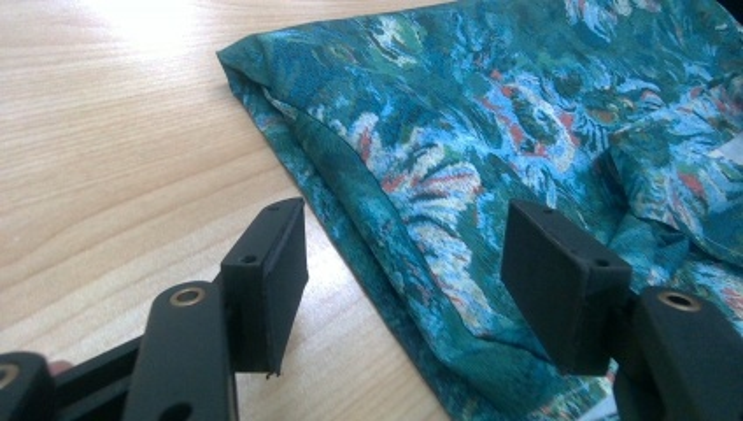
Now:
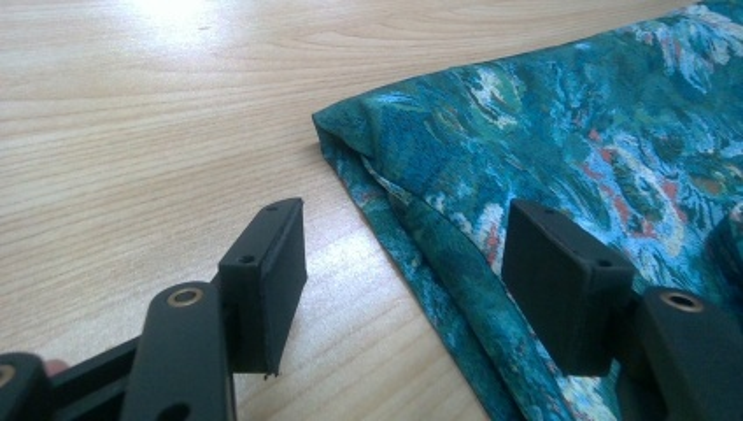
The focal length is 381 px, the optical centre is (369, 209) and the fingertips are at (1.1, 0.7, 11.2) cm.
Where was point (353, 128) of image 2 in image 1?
[251, 62]
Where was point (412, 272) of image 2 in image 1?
[304, 180]
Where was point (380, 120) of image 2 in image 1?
[271, 50]
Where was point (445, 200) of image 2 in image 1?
[325, 111]
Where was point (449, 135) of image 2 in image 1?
[335, 62]
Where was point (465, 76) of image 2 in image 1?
[367, 23]
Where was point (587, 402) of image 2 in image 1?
[456, 278]
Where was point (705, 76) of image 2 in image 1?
[609, 26]
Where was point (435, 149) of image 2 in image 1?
[319, 71]
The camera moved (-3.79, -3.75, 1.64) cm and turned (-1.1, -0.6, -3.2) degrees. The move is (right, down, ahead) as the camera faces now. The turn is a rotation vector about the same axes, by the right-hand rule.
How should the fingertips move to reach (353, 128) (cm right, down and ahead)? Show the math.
Match in image 1: (251, 62)
Lens distortion: small
Corrected for the turn = (251, 62) rotated by (1.1, 0.6, 3.2) degrees = (263, 48)
Disparity in x = 263 - 353 = -90 px
Pixels from centre = 263 - 369 = -106 px
Depth = (focal length · move right - pixels from centre · move ahead) / disparity = (381 · (-3.79) - (-106) · 1.64) / (-90) = (-1443.99 - (-173.84)) / (-90) = -1270.15 / (-90) = 14.1 cm
Right of the camera = (x - centre x) · depth / focal length = (353 - 369) · 14.1 / 381 = -0.6 cm
Down from the camera = (y - centre y) · depth / focal length = (128 - 209) · 14.1 / 381 = -3.0 cm
From the fingertips = (right, down, depth) - fingertips = (-0.6, -3.0, 14.1) - (1.1, 0.7, 11.2) = (-1.7, -3.7, 2.9) cm
Between the fingers? no
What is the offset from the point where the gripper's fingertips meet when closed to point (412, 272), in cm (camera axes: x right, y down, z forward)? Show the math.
Match in image 1: (304, 180)
Lens distortion: small
Corrected for the turn = (304, 180) rotated by (1.1, 0.6, 3.2) degrees = (310, 169)
Disparity in y = 169 - 272 = -103 px
Pixels from centre = 169 - 209 = -40 px
Depth = (focal length · move down - pixels from centre · move ahead) / disparity = (381 · (-3.75) - (-40) · 1.64) / (-103) = (-1428.75 - (-65.6)) / (-103) = -1363.15 / (-103) = 13.2 cm
Right of the camera = (x - centre x) · depth / focal length = (412 - 369) · 13.2 / 381 = 1.5 cm
Down from the camera = (y - centre y) · depth / focal length = (272 - 209) · 13.2 / 381 = 2.2 cm
From the fingertips = (right, down, depth) - fingertips = (1.5, 2.2, 13.2) - (1.1, 0.7, 11.2) = (0.4, 1.5, 2.0) cm
Between the fingers? no
